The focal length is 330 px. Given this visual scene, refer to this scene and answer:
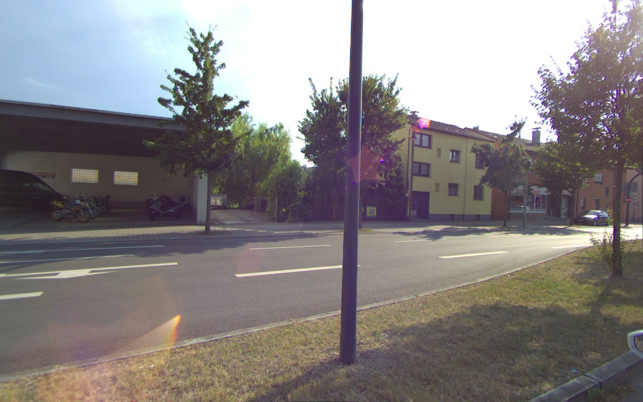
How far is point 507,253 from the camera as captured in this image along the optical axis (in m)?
9.92

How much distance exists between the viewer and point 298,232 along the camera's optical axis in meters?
15.1

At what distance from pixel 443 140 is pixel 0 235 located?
27121mm

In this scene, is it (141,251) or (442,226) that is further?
(442,226)

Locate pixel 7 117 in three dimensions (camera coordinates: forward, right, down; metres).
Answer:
(16.38, -15.72, -4.12)

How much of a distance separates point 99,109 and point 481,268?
1654 cm

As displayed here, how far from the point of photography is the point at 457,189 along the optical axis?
28618mm

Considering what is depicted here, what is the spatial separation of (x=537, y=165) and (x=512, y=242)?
21523 mm

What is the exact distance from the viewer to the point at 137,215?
19.6 meters

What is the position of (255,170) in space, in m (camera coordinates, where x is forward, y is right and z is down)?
(28.16, -5.88, -2.71)

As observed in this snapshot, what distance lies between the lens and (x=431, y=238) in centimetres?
1386

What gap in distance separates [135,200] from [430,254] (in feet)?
104

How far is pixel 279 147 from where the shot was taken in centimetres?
2836

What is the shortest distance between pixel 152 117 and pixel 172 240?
7944 millimetres

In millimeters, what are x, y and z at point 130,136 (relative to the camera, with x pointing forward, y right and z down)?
(22594, -13234, -4378)

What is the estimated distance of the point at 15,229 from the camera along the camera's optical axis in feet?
41.1

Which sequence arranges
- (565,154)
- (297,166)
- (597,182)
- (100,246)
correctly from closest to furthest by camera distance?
(565,154)
(100,246)
(297,166)
(597,182)

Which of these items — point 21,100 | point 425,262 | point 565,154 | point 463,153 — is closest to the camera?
point 565,154

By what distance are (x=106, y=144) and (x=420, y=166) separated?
24688 millimetres

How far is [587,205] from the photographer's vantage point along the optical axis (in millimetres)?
40807

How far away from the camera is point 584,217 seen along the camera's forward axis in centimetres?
3154

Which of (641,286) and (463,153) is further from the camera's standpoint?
(463,153)

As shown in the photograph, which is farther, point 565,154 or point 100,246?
point 100,246
